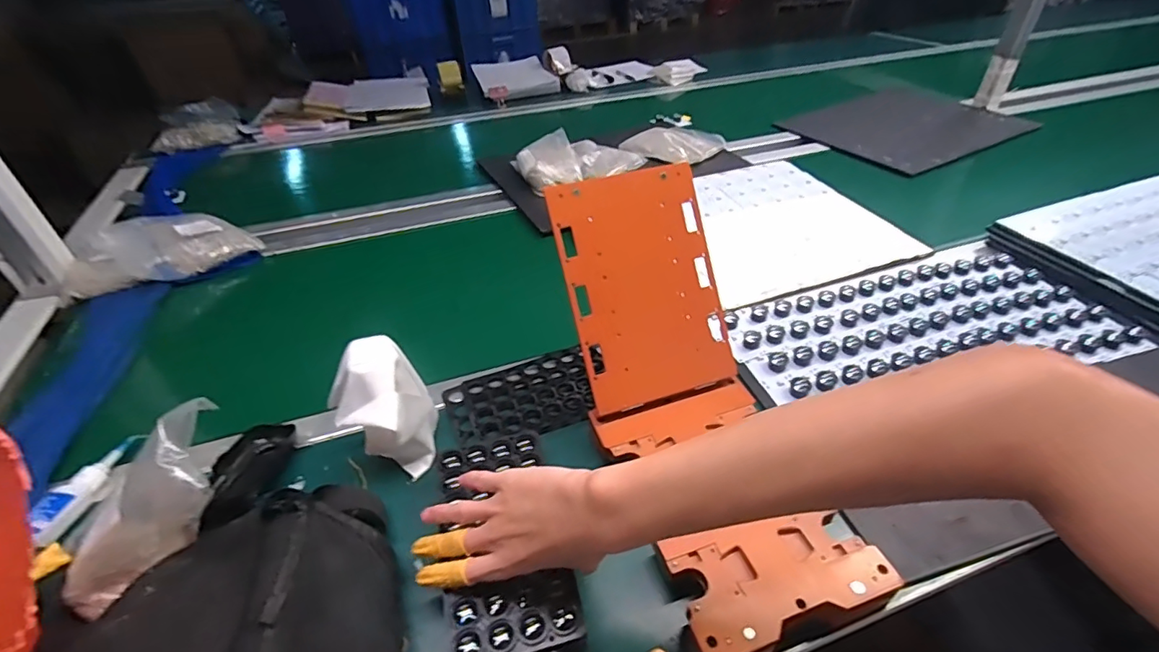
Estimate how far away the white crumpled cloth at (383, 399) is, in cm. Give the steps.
Endpoints: (355, 339), (418, 478)
Physical span: about 15.0 cm
Span in the image = sqrt((418 - 355)^2 + (478 - 339)^2) = 153 px
Focal length: about 530 px
Distance from the camera = focal length * physical span / span in the image = 530 * 15.0 / 153 = 52.0 cm
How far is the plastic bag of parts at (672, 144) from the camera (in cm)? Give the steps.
Endpoints: (622, 142), (724, 149)
Physical span: about 21.8 cm
Span in the image = sqrt((724 - 622)^2 + (149 - 142)^2) = 102 px
Distance from the camera = focal length * physical span / span in the image = 530 * 21.8 / 102 = 113.3 cm
